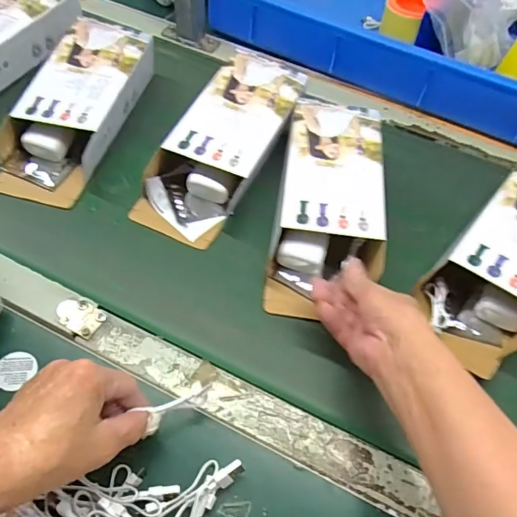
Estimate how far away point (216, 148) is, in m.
0.48
